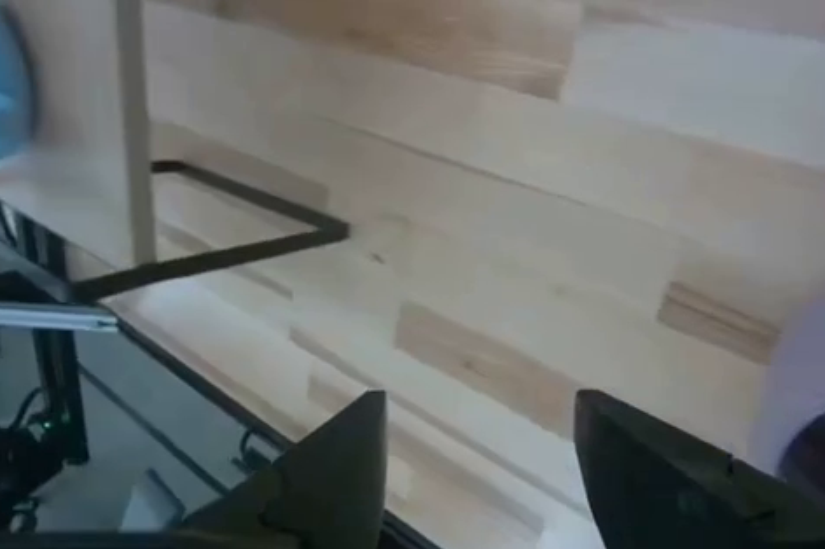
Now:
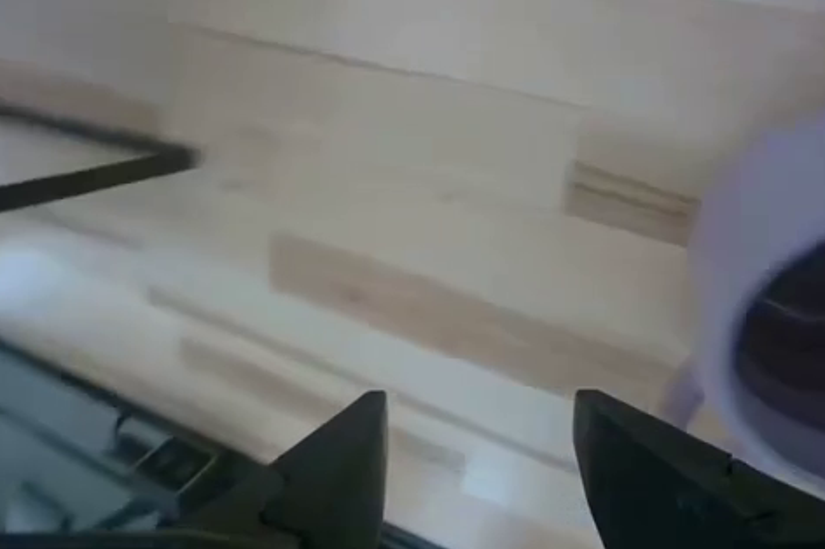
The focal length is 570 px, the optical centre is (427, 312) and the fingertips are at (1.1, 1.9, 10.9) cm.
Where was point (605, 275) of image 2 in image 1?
[691, 380]
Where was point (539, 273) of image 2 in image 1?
[631, 369]
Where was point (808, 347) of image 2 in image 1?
out of view
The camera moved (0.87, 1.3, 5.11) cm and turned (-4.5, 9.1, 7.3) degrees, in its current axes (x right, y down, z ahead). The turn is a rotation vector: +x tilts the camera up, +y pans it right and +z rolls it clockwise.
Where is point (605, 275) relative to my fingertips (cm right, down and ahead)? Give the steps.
Match in image 1: (691, 380)
Lens distortion: small
Corrected for the turn = (691, 380) rotated by (4.5, -9.1, -7.3) degrees = (590, 306)
Disparity in y = 306 - 275 = 31 px
Pixels from centre = 306 - 312 = -6 px
Depth = (focal length * move down - pixels from centre * move ahead) / disparity = (570 * 1.3 - (-6) * 5.11) / 31 = (741 - (-30.66)) / 31 = 771.66 / 31 = 24.9 cm
Right of the camera = (x - centre x) * depth / focal length = (605 - 427) * 24.9 / 570 = 7.8 cm
Down from the camera = (y - centre y) * depth / focal length = (275 - 312) * 24.9 / 570 = -1.6 cm
Offset = (right, down, depth) - fingertips = (7.8, -1.6, 24.9) - (1.1, 1.9, 10.9) = (6.7, -3.5, 14.0) cm
Between the fingers? no
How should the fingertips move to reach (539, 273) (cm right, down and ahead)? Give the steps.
Match in image 1: (631, 369)
Lens distortion: small
Corrected for the turn = (631, 369) rotated by (4.5, -9.1, -7.3) degrees = (536, 303)
Disparity in y = 303 - 273 = 30 px
Pixels from centre = 303 - 312 = -9 px
Depth = (focal length * move down - pixels from centre * move ahead) / disparity = (570 * 1.3 - (-9) * 5.11) / 30 = (741 - (-45.99)) / 30 = 786.99 / 30 = 26.2 cm
Right of the camera = (x - centre x) * depth / focal length = (539 - 427) * 26.2 / 570 = 5.1 cm
Down from the camera = (y - centre y) * depth / focal length = (273 - 312) * 26.2 / 570 = -1.8 cm
Offset = (right, down, depth) - fingertips = (5.1, -1.8, 26.2) - (1.1, 1.9, 10.9) = (4.0, -3.7, 15.3) cm
Between the fingers? no
